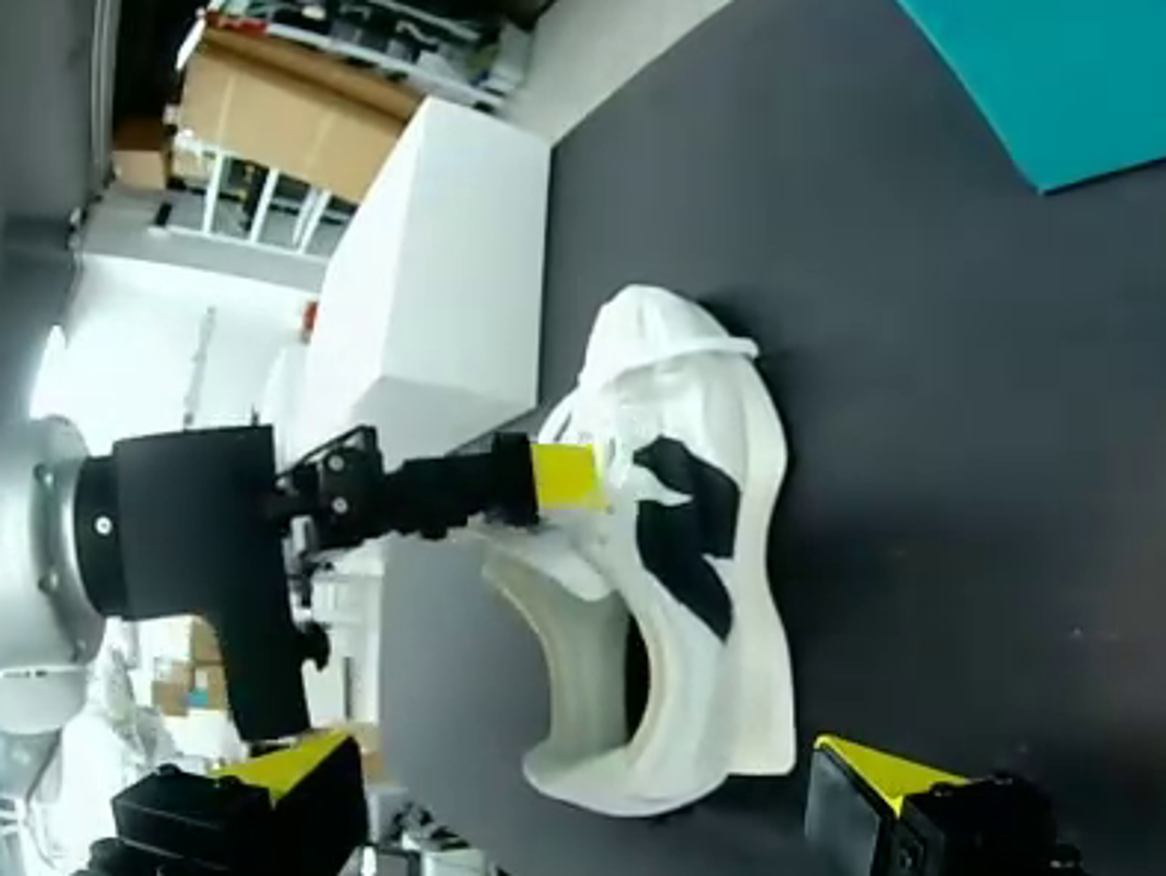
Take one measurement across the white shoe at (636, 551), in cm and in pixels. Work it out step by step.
Real size: about 13.3 cm
Edges: (489, 556), (764, 547)
Size in pixels = sqrt((764 - 489)^2 + (556 - 547)^2) = 275 px
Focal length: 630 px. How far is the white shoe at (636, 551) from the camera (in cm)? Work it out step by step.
Depth = focal length * real size / size in pixels = 630 * 13.3 / 275 = 30.5 cm
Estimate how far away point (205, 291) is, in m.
3.937
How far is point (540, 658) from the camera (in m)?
0.478
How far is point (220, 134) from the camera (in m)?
2.553
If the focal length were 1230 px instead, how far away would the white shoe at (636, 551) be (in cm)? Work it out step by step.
Depth = focal length * real size / size in pixels = 1230 * 13.3 / 275 = 59.5 cm
